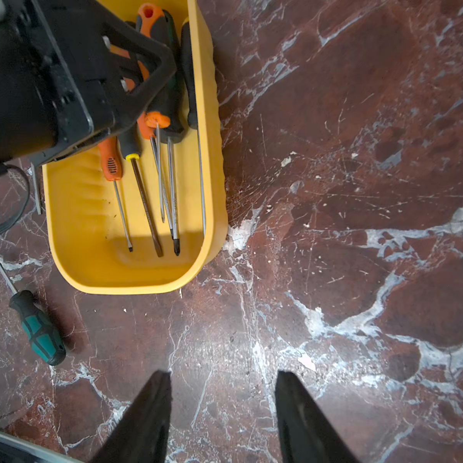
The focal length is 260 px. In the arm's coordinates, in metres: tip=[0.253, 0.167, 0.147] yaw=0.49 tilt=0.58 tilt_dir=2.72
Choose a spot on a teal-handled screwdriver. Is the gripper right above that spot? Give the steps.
Teal-handled screwdriver: at (43, 336)
Going straight down, the gripper lands at: (284, 293)
Error right in the picture ≈ -0.274 m
Error up in the picture ≈ -0.067 m
Picture right, in the arm's axes = (cos(yaw), sin(yaw)) = (cos(0.49), sin(0.49)) = (0.882, 0.471)
Picture up, in the arm's axes = (-sin(yaw), cos(yaw)) = (-0.471, 0.882)
Move = error right · picture right + error up · picture up = -0.274 · (0.882, 0.471) + (-0.067) · (-0.471, 0.882) = (-0.210, -0.188) m
New position = tip + move = (0.253, 0.167) + (-0.210, -0.188) = (0.043, -0.021) m
Distance to move = √((-0.210)² + (-0.188)²) = 0.282 m
Lined up (within 0.02 m)? 0.282 ≥ 0.02, so no
